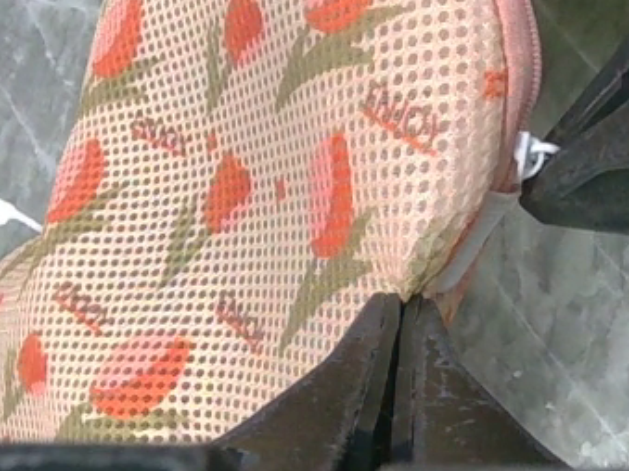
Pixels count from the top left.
[request] Is it the spot at (505, 169) or the spot at (6, 360) that's closer to the camera?
[reply] The spot at (505, 169).
[request] What's the 3D distance the spot at (505, 169) to the spot at (151, 371)?
[reply] About 10.8 centimeters.
[request] What's the depth to the spot at (151, 371)?
[reply] About 20.8 centimeters.
[request] Estimate depth: the spot at (399, 182).
[reply] About 14.6 centimeters.
[request] camera to the spot at (54, 134) distance pls
[reply] About 33.9 centimeters.
[request] Where along the depth axis is the spot at (30, 434), counting from the camera?
[reply] About 22.6 centimeters.
[request] How far is the spot at (6, 360) from the spot at (54, 134)?
[reply] About 12.1 centimeters.
